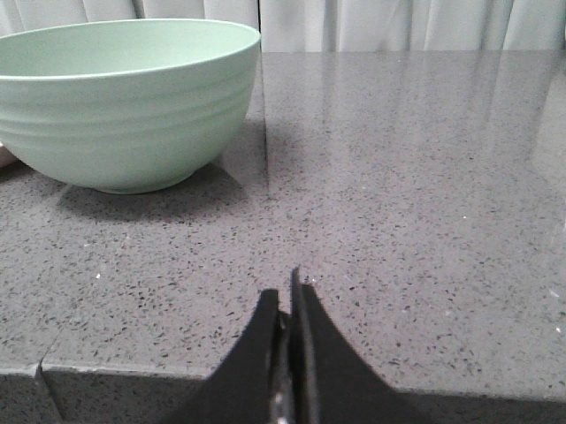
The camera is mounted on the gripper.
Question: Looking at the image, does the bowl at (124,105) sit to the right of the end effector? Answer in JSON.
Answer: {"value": false}

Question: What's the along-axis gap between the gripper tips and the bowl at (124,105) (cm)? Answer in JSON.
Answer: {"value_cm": 13.2}

